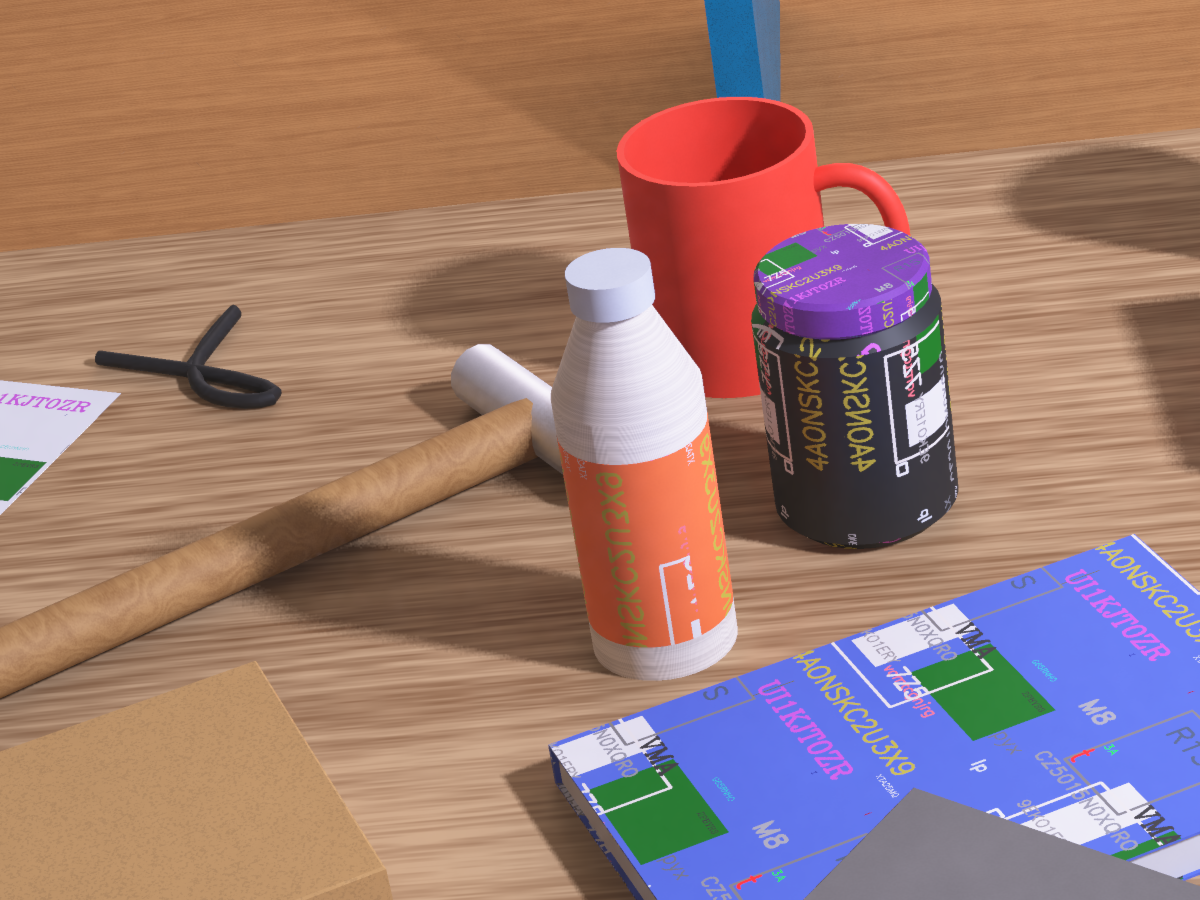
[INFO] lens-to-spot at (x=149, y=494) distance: 129.4 cm
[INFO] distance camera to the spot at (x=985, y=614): 110.6 cm
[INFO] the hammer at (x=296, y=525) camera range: 121.5 cm
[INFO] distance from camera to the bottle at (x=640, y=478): 108.4 cm
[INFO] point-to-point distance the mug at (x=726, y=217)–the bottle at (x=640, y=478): 20.0 cm
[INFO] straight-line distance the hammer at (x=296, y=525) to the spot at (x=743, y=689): 22.0 cm
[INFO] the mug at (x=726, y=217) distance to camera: 125.0 cm
